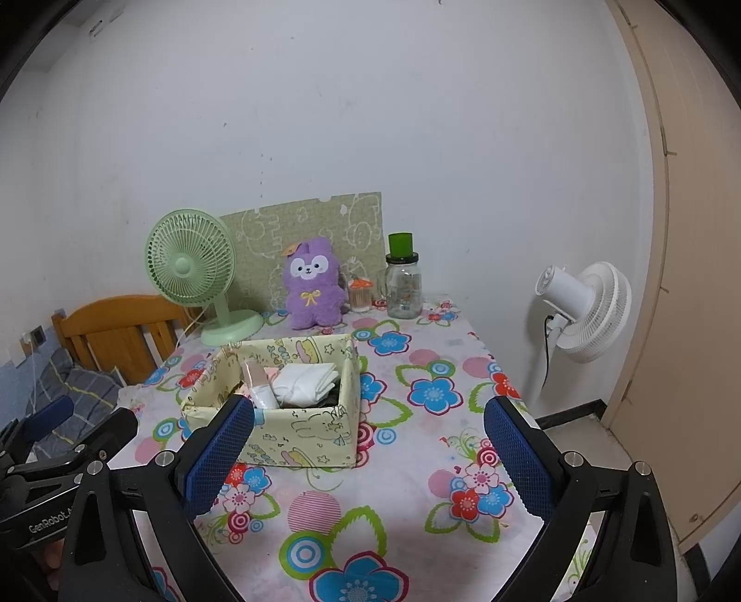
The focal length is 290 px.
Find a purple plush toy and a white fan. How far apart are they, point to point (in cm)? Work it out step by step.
Purple plush toy: at (315, 297), depth ≈ 62.1 cm
White fan: at (590, 304), depth ≈ 56.9 cm
Difference across the image ≈ 68.8 cm
Depth difference = 62.1 - 56.9 = 5.2 cm
Straight-line distance = sqrt(difference across the image^2 + depth difference^2) = sqrt(68.8^2 + 5.2^2) = 69.0 cm
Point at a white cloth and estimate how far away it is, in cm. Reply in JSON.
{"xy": [299, 385], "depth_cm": 31.4}
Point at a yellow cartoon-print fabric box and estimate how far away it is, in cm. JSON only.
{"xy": [320, 437], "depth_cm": 27.0}
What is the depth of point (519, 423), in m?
0.09
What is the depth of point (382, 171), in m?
0.63
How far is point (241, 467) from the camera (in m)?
0.30
